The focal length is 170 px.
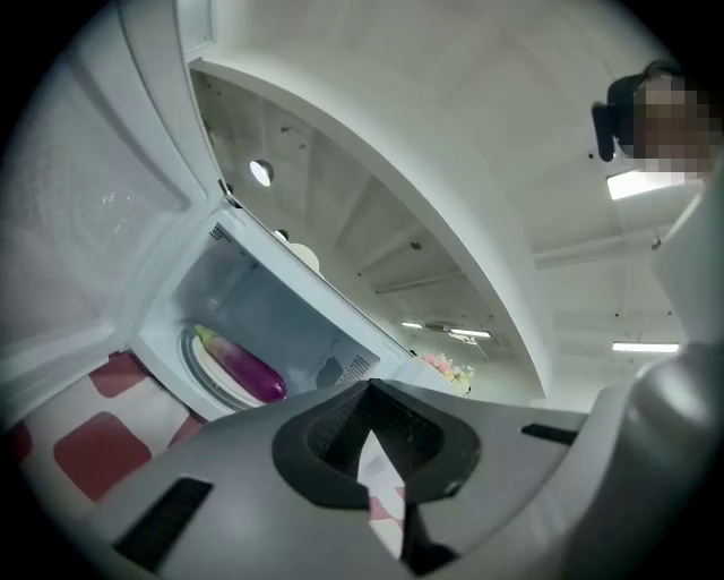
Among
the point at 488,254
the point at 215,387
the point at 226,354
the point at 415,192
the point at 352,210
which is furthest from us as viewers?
the point at 352,210

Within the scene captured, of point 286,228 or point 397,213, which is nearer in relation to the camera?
point 397,213

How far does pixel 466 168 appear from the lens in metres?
1.497

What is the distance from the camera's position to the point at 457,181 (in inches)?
57.93

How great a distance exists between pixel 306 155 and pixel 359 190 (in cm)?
140.6

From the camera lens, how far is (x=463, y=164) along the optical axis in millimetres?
1491

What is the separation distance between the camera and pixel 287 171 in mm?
3496

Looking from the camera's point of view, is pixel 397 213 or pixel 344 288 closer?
pixel 397 213

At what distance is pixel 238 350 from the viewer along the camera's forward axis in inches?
8.51

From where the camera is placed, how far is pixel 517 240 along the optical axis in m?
1.617

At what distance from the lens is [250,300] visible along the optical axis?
14.81 inches

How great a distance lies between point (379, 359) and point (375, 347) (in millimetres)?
21

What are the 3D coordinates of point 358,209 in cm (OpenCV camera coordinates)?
(-12.2, -178.3, 345.2)

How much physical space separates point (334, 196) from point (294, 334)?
3932 mm

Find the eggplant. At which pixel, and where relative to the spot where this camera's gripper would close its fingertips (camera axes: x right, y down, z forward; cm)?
[246, 366], offset (-17.7, 5.3, 9.6)

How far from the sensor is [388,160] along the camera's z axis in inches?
44.80

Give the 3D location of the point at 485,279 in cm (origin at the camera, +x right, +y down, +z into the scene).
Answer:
(119.3, -12.5, 146.3)

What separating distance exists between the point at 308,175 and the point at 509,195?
3822 mm
